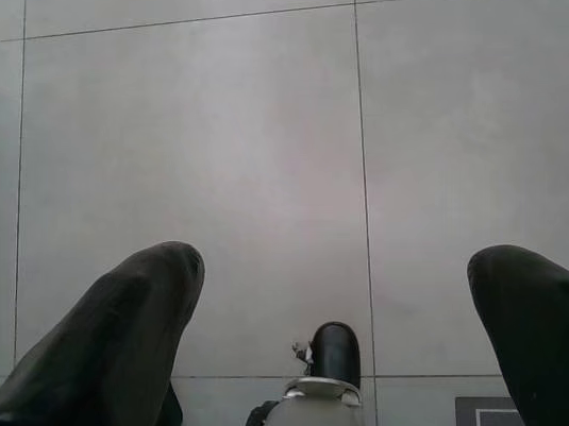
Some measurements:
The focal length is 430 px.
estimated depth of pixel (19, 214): 0.732 m
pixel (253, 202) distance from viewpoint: 0.665 m
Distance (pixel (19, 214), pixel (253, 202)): 0.405 m
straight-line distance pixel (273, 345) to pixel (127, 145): 0.400 m
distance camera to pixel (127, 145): 0.708 m
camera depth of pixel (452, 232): 0.617 m
